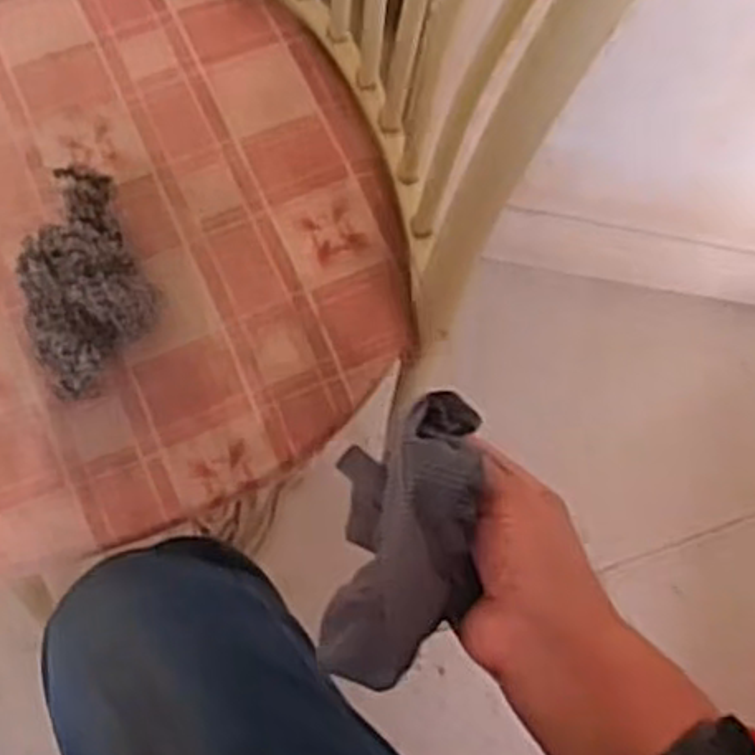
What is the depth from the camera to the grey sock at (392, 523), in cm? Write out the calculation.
Edge pixels: (425, 394), (391, 690)
True size across the line of sight ≈ 13.2 cm
Size in pixels = √((425 - 391)² + (690 - 394)²) = 298 px
Focal length ≈ 1100 px
Distance from the camera = focal length · true size / size in pixels = 1100 · 13.2 / 298 = 48.7 cm
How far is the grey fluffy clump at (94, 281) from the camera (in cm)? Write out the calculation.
Edge pixels: (54, 174), (124, 355)
True size across the line of sight ≈ 10.7 cm
Size in pixels = √((124 - 54)² + (355 - 174)²) = 194 px
Distance from the camera = focal length · true size / size in pixels = 1100 · 10.7 / 194 = 60.7 cm
